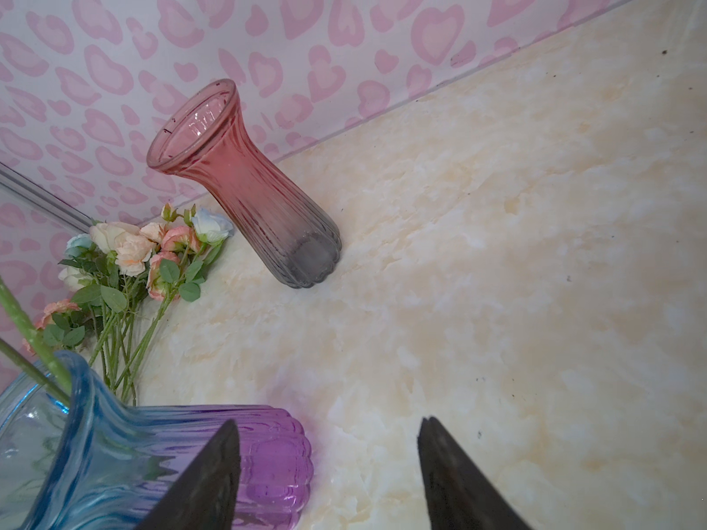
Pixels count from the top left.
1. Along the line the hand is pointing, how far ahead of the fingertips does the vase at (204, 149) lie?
Roughly 185 mm ahead of the tips.
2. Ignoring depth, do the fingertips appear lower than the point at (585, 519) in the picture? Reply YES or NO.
NO.
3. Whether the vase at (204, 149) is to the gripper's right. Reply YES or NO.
NO.
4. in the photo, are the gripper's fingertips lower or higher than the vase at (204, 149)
In the photo, the gripper's fingertips appear lower than the vase at (204, 149).
